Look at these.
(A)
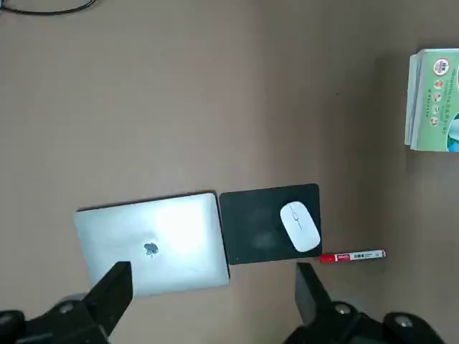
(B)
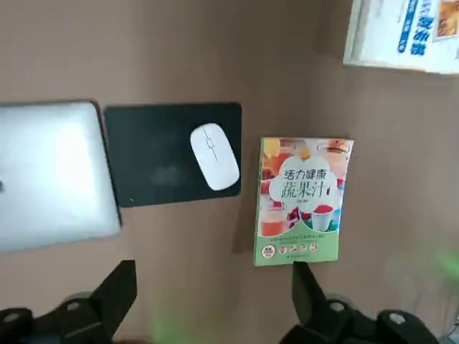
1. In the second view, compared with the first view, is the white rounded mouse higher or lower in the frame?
higher
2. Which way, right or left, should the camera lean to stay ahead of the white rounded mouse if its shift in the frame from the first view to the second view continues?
left
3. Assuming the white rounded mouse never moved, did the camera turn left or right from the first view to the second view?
right
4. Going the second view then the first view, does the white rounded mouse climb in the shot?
no
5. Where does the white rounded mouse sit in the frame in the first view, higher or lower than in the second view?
lower
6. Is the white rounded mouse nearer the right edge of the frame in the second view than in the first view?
no
